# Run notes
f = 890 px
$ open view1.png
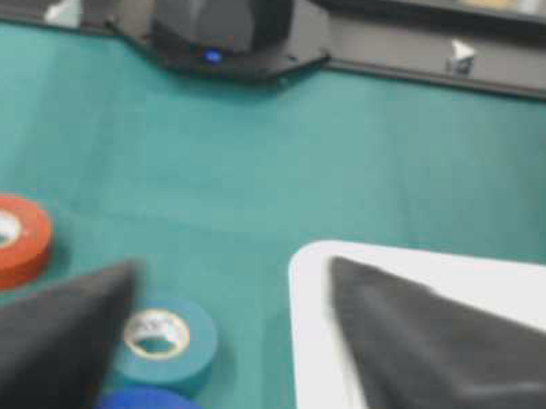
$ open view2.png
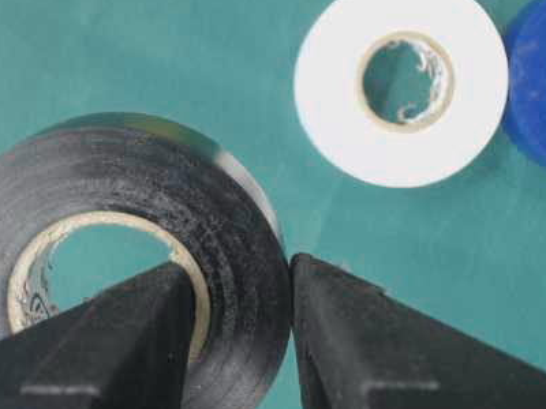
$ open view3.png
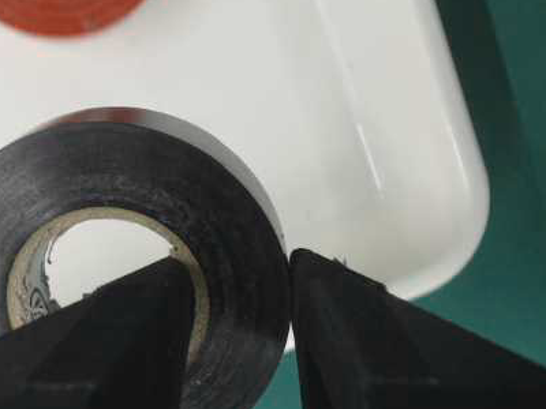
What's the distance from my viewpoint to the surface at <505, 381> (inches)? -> 3 inches
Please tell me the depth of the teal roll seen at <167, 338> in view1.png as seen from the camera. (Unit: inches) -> 4 inches
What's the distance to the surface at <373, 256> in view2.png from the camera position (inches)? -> 13 inches
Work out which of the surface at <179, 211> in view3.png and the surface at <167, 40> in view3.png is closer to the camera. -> the surface at <179, 211> in view3.png
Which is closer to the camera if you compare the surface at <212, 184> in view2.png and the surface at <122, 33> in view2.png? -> the surface at <212, 184> in view2.png
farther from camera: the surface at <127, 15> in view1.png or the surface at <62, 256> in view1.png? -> the surface at <127, 15> in view1.png
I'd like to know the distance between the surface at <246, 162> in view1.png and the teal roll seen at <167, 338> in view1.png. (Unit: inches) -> 22 inches
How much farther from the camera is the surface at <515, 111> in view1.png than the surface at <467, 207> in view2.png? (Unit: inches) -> 19 inches
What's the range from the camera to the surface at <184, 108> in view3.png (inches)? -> 12 inches
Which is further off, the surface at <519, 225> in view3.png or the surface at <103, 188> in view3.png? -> the surface at <519, 225> in view3.png
